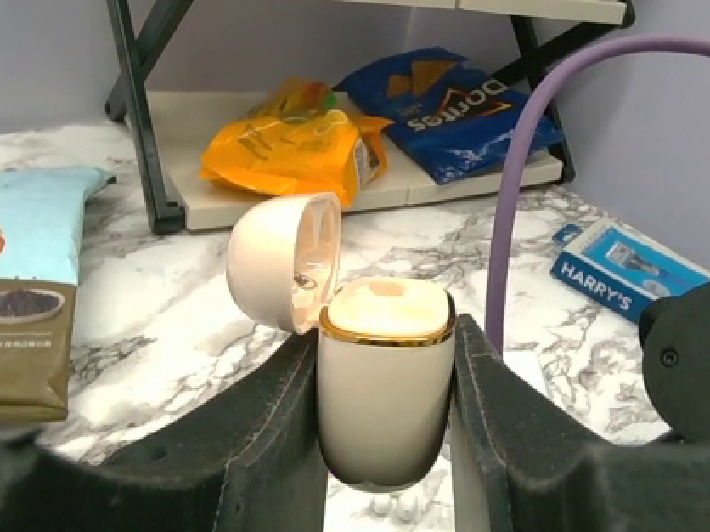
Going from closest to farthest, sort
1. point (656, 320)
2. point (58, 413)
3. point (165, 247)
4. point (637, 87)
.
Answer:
point (656, 320) → point (58, 413) → point (165, 247) → point (637, 87)

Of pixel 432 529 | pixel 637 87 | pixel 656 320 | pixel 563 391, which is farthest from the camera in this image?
pixel 637 87

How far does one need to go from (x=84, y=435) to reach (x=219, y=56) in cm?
50.0

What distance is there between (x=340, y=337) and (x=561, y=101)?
0.83m

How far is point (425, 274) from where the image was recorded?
0.62 meters

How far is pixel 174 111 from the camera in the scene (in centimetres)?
72.9

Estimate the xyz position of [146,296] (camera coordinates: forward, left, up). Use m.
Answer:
(0.526, 0.158, -0.023)

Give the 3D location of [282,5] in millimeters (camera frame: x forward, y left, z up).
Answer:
(794, 85, 310)

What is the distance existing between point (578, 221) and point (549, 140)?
0.10 m

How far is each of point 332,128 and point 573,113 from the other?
1.345ft

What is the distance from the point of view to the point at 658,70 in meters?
0.76

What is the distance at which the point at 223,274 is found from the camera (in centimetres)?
56.3

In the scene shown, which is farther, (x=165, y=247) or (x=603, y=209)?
(x=603, y=209)

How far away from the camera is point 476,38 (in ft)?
2.97

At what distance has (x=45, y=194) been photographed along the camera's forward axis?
0.52 metres

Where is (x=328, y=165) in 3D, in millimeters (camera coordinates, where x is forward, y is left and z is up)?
(571, 22, 86)

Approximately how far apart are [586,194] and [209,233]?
20.27 inches

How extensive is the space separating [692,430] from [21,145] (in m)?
0.65

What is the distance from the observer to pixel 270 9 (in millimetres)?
784

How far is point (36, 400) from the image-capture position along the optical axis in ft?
1.30

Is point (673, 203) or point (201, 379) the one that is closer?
point (201, 379)

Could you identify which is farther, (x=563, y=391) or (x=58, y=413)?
(x=563, y=391)

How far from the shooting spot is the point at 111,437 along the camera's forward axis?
41.8 centimetres
